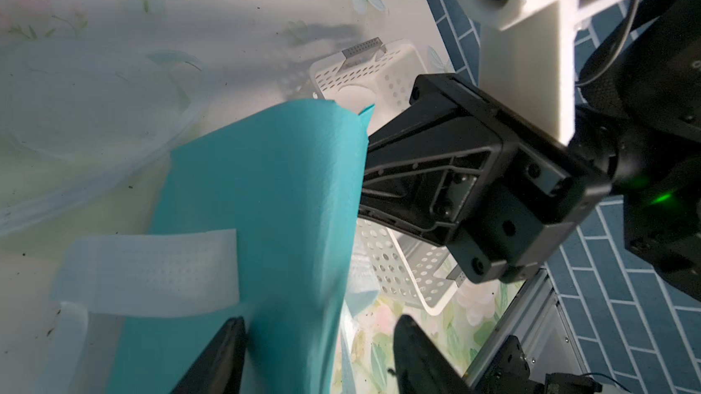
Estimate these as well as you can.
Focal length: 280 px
**Question:** Would the ice pack near column 75, row 111 remain out ahead of the end effector after it moves 10 centimetres forward?
1. Yes 2. No
**Answer:** 1

**Question:** Aligning with the ice pack near column 75, row 111. Lateral correction? Vertical correction?
1. right 22.2 centimetres, then up 1.2 centimetres 2. left 22.2 centimetres, then up 1.2 centimetres
**Answer:** 2

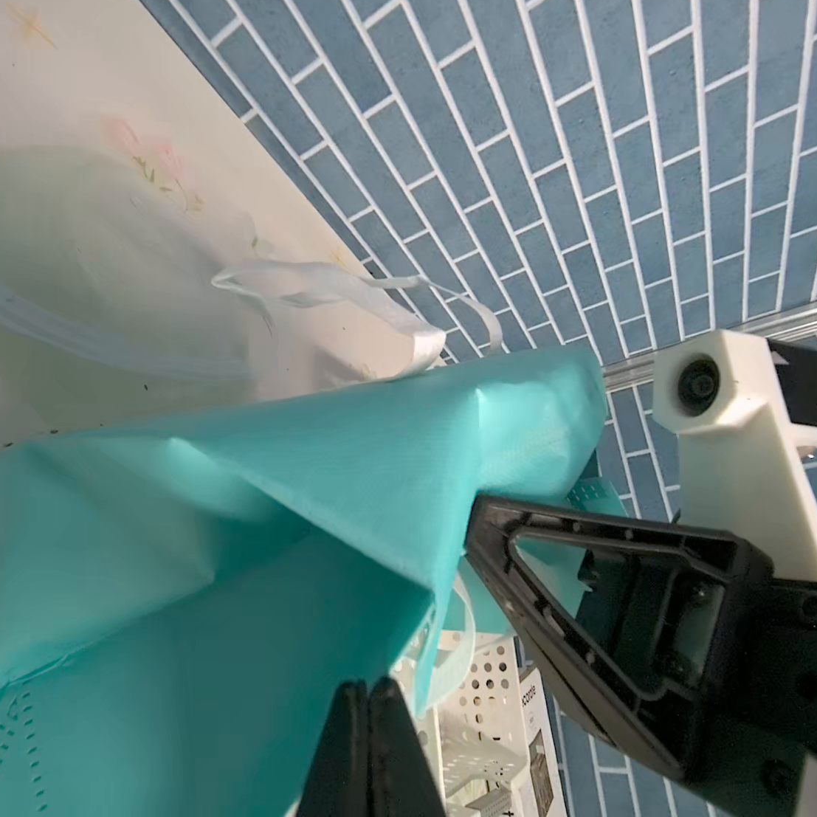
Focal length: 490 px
**Question:** Would the ice pack near column 74, row 269 remain out ahead of the end effector after it moves 30 centimetres forward?
1. Yes 2. No
**Answer:** 2

**Question:** Aligning with the ice pack near column 74, row 269. Lateral correction? Vertical correction?
1. left 17.0 centimetres, then down 2.4 centimetres 2. right 17.0 centimetres, then down 2.4 centimetres 3. left 17.0 centimetres, then up 2.4 centimetres 4. right 17.0 centimetres, then up 2.4 centimetres
**Answer:** 3

